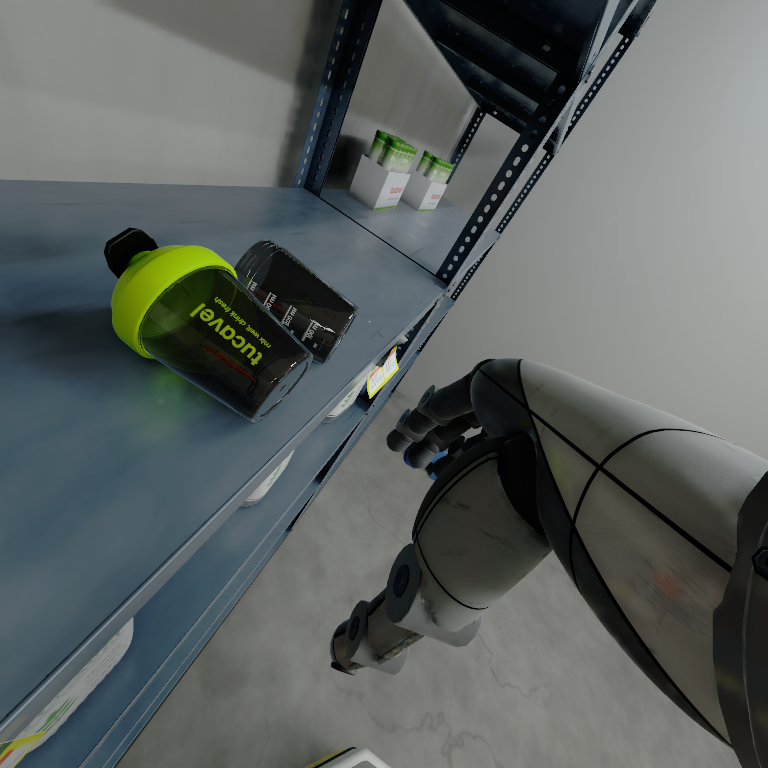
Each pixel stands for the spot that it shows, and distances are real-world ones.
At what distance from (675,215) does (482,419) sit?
2.099m

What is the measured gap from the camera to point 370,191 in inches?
34.35

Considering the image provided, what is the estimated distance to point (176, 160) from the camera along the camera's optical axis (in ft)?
1.790

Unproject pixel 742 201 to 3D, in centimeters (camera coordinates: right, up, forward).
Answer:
(154.8, 78.8, 144.9)

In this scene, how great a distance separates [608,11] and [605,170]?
63.30 inches

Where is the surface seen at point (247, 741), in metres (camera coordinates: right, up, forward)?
(-0.414, -1.084, 1.017)

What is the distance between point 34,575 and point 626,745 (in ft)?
7.880

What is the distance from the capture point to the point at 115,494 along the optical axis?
0.195 m

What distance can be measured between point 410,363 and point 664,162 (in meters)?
1.486

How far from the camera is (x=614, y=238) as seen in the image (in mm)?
1671

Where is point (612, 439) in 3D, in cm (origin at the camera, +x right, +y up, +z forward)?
(4.3, -1.0, 6.3)

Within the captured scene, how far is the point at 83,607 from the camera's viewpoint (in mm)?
158

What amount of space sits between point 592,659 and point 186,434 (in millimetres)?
2377

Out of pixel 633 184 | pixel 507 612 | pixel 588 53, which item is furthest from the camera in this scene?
pixel 507 612

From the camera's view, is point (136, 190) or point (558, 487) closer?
point (558, 487)

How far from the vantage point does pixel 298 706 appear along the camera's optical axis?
1120 millimetres

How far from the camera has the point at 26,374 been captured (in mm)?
218

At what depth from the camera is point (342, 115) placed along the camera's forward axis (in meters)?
0.670

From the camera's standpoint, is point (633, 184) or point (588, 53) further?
point (633, 184)

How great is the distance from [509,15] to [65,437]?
78.1 cm

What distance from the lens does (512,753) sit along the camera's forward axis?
1.297 m

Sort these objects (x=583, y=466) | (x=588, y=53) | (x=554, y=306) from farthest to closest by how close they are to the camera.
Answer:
1. (x=554, y=306)
2. (x=588, y=53)
3. (x=583, y=466)
